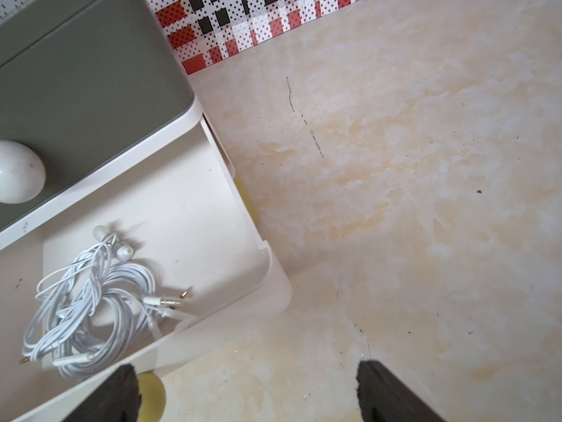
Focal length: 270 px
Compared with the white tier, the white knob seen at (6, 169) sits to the left in the photo.
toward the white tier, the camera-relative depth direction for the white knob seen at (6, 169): farther
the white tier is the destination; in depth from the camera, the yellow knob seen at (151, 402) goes farther
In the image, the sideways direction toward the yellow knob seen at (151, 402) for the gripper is left.
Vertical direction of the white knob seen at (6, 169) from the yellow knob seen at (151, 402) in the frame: up
